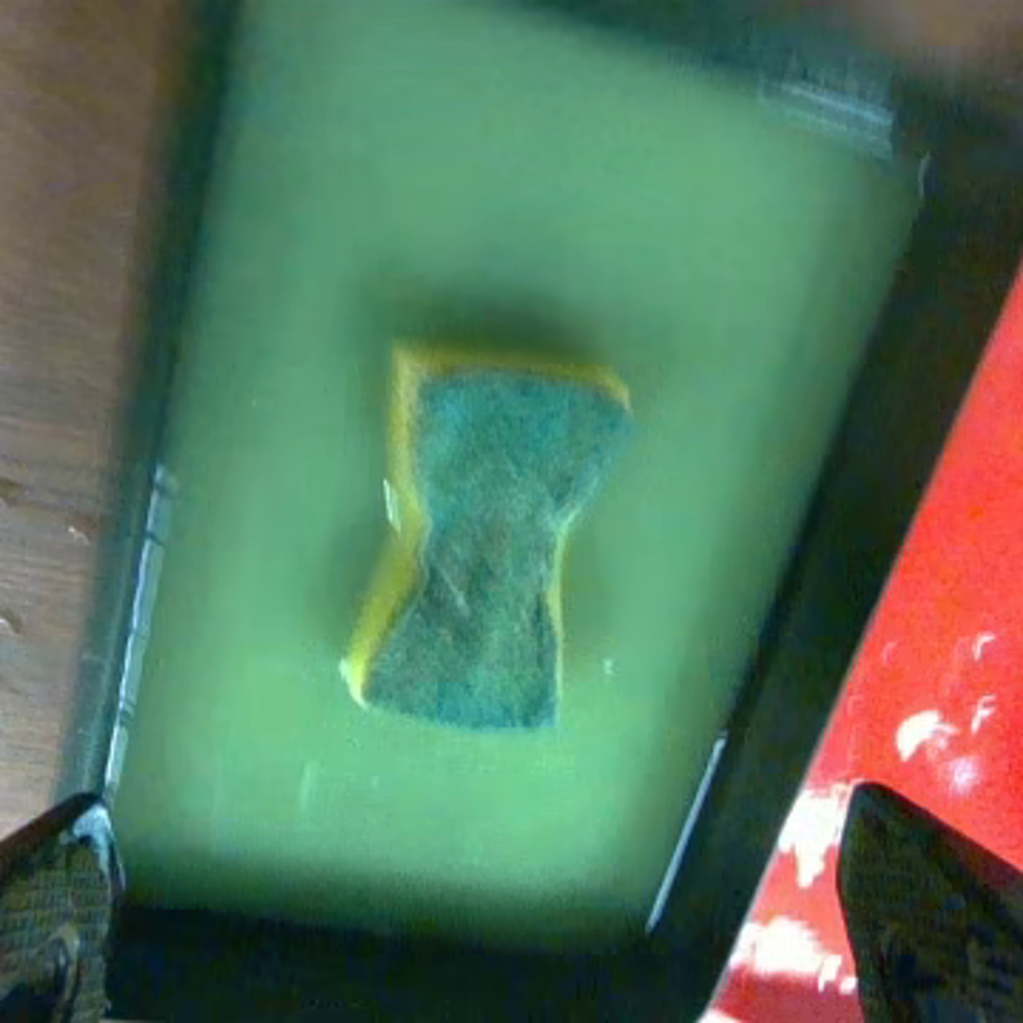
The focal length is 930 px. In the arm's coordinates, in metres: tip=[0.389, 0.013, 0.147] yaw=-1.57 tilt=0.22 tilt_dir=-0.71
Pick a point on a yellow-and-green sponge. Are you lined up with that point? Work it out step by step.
Yellow-and-green sponge: pixel (484, 541)
Where the gripper would land: (402, 492)
Error right in the picture ≈ 0.020 m
Error up in the picture ≈ -0.011 m
Picture right, in the arm's axes = (cos(yaw), sin(yaw)) = (cos(-1.57), sin(-1.57)) = (0.001, -1.000)
Picture up, in the arm's axes = (-sin(yaw), cos(yaw)) = (1.000, 0.001)
Move = error right × picture right + error up × picture up = 0.020 × (0.001, -1.000) + (-0.011) × (1.000, 0.001) = (-0.011, -0.020) m
Target = tip + move = (0.389, 0.013) + (-0.011, -0.020) = (0.378, -0.007) m
Distance to move = √((-0.011)² + (-0.020)²) = 0.023 m
Lined up (within 0.02 m)? 0.023 ≥ 0.02, so no
